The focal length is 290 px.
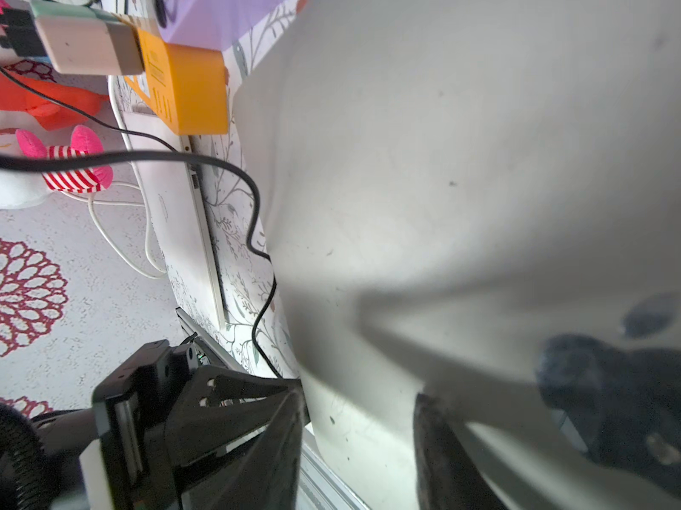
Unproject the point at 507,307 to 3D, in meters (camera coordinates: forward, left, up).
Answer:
(0.067, -0.040, -0.012)

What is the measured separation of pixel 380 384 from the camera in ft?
0.374

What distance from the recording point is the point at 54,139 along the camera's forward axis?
1.739 feet

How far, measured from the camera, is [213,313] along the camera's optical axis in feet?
1.107

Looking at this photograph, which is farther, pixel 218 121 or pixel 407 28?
pixel 218 121

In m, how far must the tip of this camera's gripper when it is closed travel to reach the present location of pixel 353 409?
0.045

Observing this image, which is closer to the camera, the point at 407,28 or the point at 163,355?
the point at 407,28

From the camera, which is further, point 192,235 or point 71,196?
point 71,196

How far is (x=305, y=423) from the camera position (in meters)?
0.194

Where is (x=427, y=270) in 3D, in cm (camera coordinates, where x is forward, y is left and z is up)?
(8.1, -2.5, -0.4)

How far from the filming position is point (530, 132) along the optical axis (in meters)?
0.053

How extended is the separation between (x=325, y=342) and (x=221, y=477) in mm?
92

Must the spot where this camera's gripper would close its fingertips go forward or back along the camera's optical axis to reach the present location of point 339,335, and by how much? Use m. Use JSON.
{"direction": "forward", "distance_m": 0.032}

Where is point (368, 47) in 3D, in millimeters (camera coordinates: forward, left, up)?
(77, -8, 53)

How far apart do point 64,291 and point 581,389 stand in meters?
0.842

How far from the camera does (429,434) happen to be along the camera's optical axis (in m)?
0.076

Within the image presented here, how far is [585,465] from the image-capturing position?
0.204 ft

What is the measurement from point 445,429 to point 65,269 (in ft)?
2.634

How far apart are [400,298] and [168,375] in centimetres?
14.6

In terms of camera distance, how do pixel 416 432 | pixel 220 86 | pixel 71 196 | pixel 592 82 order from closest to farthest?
pixel 592 82, pixel 416 432, pixel 220 86, pixel 71 196

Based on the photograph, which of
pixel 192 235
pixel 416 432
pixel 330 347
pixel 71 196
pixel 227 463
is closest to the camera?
pixel 416 432

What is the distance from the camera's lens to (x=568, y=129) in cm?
4.9

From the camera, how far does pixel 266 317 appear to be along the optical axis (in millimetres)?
243

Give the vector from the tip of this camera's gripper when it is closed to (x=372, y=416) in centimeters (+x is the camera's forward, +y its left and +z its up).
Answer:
(2.9, -0.8, -1.7)

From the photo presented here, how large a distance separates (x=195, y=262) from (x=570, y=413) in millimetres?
355

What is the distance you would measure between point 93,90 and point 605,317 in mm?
841

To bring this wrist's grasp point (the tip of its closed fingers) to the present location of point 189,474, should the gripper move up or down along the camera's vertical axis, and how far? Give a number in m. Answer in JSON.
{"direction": "down", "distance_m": 0.059}
